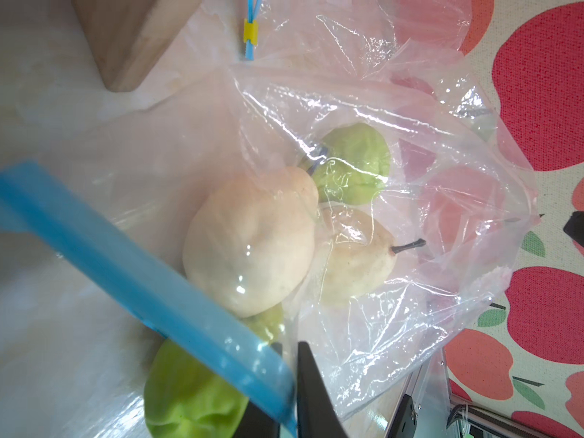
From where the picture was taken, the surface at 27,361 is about 107 mm away.
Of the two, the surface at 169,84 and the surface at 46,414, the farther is the surface at 169,84.
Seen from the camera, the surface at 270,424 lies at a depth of 61 mm.
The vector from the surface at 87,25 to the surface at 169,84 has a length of 40 mm.
